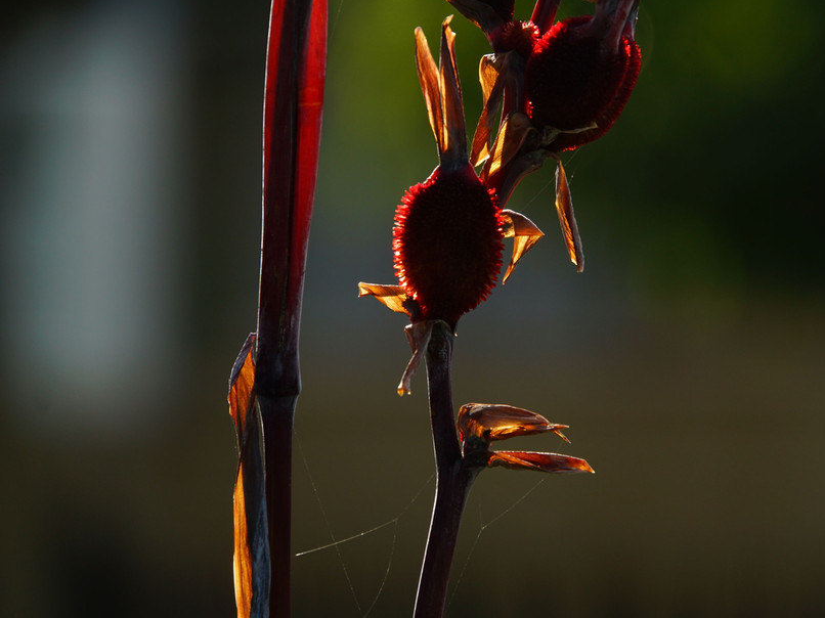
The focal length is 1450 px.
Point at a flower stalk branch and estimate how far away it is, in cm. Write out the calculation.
Pixel: (445, 478)
Opposite edges: (438, 616), (447, 324)
Size in pixels = √((447 − 438)² + (616 − 324)²) = 292 px
True size ≈ 5.5 cm
Distance = focal length × true size / size in pixels = 1450 × 5.5 / 292 = 27.3 cm
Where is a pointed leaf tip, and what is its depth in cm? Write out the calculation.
Pixel: (503, 423)
Opposite edges: (458, 420), (568, 426)
Size in pixels = √((568 − 458)² + (426 − 420)²) = 110 px
True size ≈ 2.1 cm
Distance = focal length × true size / size in pixels = 1450 × 2.1 / 110 = 27.7 cm
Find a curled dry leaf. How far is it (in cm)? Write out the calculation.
Pixel: (430, 87)
Opposite edges: (418, 28), (442, 151)
Size in pixels = √((442 − 418)² + (151 − 28)²) = 125 px
True size ≈ 2.4 cm
Distance = focal length × true size / size in pixels = 1450 × 2.4 / 125 = 27.8 cm
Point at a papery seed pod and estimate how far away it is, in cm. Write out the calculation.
Pixel: (448, 244)
Opposite edges: (444, 318), (452, 171)
Size in pixels = √((452 − 444)² + (318 − 171)²) = 147 px
True size ≈ 2.8 cm
Distance = focal length × true size / size in pixels = 1450 × 2.8 / 147 = 27.6 cm
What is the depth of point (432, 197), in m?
0.271
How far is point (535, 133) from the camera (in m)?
0.283
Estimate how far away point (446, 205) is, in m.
0.270
